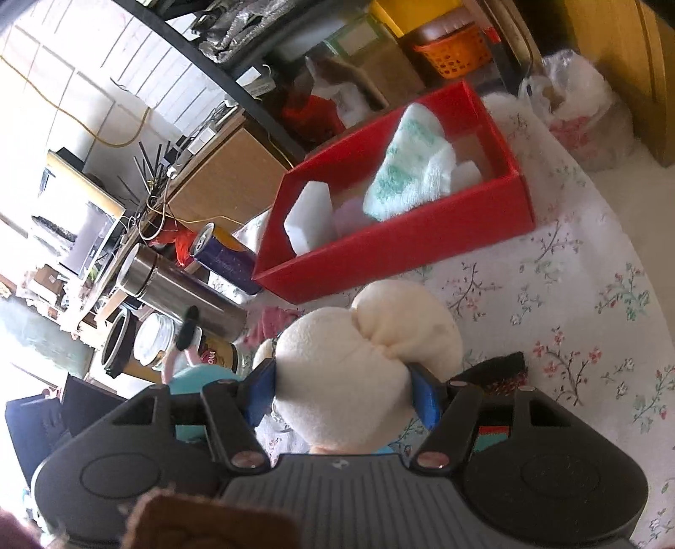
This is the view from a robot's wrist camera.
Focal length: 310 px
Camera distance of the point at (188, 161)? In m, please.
~0.816 m.
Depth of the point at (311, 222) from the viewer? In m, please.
~0.273 m.
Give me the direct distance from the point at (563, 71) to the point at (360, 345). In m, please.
~0.629 m.
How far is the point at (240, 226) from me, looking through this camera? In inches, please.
~37.0 in.
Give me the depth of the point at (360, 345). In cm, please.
~12.2 cm.
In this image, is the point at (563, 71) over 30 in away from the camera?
No.
